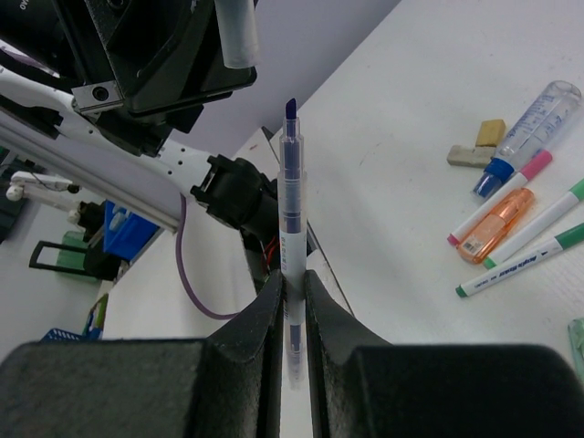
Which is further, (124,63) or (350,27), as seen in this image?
(350,27)

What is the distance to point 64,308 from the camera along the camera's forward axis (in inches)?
96.63

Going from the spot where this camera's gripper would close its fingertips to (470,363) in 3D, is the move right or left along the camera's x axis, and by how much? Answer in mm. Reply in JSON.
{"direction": "right", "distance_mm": 17}

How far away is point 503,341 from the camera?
0.969 feet

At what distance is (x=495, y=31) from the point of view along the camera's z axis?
0.46 meters

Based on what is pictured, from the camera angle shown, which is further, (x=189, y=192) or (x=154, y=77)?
(x=189, y=192)

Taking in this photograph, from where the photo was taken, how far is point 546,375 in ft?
0.10

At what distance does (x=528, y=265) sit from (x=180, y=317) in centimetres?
55.8

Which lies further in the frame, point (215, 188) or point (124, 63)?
point (215, 188)

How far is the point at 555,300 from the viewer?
0.931 ft

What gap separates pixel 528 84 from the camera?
0.39 meters

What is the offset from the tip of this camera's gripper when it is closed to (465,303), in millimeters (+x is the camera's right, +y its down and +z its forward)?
(155, 55, 180)

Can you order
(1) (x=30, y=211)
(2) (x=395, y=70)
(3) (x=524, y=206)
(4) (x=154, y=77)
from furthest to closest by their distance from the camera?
(1) (x=30, y=211) → (2) (x=395, y=70) → (3) (x=524, y=206) → (4) (x=154, y=77)

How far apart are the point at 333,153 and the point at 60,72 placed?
0.41m

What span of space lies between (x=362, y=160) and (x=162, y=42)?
0.42 metres

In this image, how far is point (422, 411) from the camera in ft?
0.10

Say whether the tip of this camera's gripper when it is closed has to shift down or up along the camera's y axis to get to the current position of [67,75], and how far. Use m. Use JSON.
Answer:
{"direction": "up", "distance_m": 0.115}

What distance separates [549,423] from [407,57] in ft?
2.03

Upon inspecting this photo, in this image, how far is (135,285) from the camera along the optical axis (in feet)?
2.83

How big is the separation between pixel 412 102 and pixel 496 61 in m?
0.11

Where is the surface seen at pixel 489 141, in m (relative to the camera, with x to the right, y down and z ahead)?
(0.201, -0.088, 0.377)

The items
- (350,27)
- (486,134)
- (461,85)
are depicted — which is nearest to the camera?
(486,134)

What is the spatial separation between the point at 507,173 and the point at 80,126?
0.49m

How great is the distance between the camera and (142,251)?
993 mm

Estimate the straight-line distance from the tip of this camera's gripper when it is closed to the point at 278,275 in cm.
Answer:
1.4

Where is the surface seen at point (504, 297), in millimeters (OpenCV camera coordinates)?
(179, 63, 310)

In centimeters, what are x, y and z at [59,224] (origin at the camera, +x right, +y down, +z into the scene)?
(-192.4, -0.5, 285.2)
